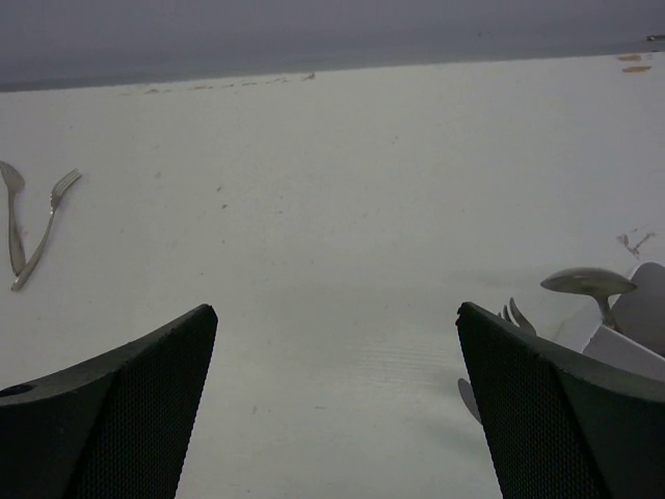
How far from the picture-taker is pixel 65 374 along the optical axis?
8.6 centimetres

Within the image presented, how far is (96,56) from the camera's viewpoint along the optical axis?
1.955 feet

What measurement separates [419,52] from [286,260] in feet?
1.102

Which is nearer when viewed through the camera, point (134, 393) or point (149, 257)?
point (134, 393)

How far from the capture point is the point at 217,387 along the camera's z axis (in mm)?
398

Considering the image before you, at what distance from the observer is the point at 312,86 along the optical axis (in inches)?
21.18

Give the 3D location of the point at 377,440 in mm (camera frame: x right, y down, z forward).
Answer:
(33, 163, 360)

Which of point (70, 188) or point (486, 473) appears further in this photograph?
point (70, 188)

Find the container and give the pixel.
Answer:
(634, 333)

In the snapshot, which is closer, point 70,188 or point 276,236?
point 276,236

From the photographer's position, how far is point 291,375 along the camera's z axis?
15.45 inches

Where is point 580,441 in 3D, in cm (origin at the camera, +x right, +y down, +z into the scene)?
(4.4, 3.4, 7.5)

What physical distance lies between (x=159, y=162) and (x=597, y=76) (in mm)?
551

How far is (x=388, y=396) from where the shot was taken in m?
0.373

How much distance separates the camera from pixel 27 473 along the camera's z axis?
6.1cm

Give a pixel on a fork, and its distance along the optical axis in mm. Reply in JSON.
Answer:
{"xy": [514, 313], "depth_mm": 388}

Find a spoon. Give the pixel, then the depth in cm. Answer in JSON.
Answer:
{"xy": [587, 284], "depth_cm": 23.3}

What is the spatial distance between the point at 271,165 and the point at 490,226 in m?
0.262

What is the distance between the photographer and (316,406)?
378mm

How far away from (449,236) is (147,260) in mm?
339
